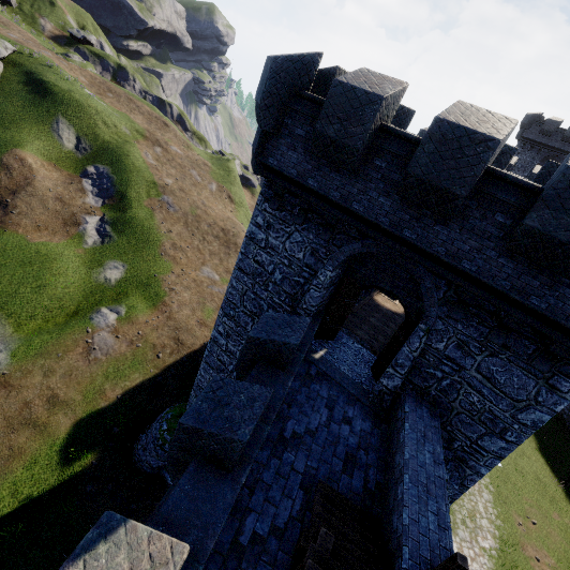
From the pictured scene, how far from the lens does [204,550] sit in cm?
517

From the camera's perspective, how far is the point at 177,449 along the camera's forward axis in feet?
21.1

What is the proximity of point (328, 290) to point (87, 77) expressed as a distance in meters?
50.3

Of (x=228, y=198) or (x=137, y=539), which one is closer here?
(x=137, y=539)

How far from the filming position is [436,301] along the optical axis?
907cm

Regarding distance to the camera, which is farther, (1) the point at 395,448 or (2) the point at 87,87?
(2) the point at 87,87

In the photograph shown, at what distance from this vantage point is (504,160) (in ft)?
50.9

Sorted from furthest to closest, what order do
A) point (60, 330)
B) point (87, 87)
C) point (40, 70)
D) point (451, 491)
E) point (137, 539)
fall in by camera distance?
point (87, 87)
point (40, 70)
point (60, 330)
point (451, 491)
point (137, 539)

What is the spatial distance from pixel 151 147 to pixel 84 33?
2791 cm

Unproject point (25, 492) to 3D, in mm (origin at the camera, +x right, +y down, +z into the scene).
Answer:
(-11238, 8918, 14628)

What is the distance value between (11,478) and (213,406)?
14786 mm

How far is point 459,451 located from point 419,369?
8.07 ft

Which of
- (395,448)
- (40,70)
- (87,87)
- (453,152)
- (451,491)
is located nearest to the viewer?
(453,152)

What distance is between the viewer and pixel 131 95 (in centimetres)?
4615

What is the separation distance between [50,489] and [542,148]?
58532 millimetres

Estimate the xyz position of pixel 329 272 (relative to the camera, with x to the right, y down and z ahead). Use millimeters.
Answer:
(1323, -397, 10450)

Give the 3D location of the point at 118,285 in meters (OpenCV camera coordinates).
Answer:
(-13.10, 0.00, 26.27)

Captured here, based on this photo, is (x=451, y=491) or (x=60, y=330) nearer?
(x=451, y=491)

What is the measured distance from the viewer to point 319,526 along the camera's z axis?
630 cm

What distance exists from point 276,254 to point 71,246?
23673mm

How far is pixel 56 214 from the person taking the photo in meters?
29.1

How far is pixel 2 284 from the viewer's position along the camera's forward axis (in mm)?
22438

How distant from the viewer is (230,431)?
19.4 feet
